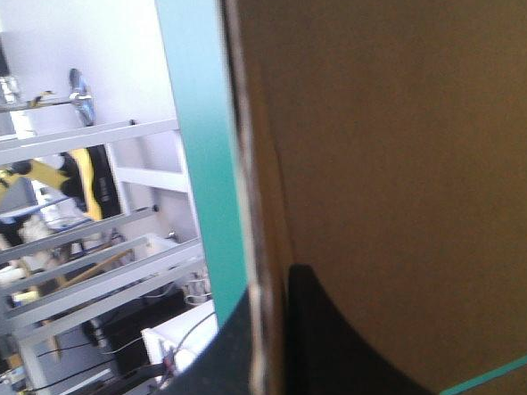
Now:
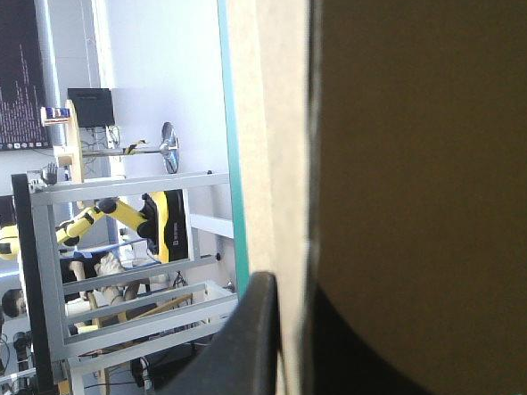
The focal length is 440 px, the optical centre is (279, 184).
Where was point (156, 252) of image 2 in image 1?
[86, 210]
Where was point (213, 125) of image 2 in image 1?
[130, 68]
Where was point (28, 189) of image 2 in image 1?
out of view
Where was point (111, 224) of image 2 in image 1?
[28, 184]
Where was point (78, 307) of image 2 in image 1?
[9, 275]
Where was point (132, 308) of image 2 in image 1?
[70, 270]
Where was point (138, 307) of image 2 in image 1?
[77, 268]
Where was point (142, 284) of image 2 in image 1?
[75, 244]
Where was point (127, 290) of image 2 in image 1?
[61, 251]
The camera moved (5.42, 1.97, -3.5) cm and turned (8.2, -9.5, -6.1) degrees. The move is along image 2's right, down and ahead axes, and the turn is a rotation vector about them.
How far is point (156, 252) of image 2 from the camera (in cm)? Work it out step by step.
Match in image 1: (86, 210)
Lens distortion: small
Without the rotation = (86, 210) rotated by (-8.2, 9.5, 6.1) degrees = (161, 255)
Shift in x = 161 - 156 = 5 px, too small to triangulate
Depth by eye ≈ 371.9 cm
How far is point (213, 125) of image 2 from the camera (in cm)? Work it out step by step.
Match in image 1: (130, 68)
Lens distortion: small
Without the rotation = (130, 68) rotated by (-8.2, 9.5, 6.1) degrees = (220, 126)
Shift in x = 220 - 213 = 7 px, too small to triangulate
Depth by eye ≈ 282.1 cm
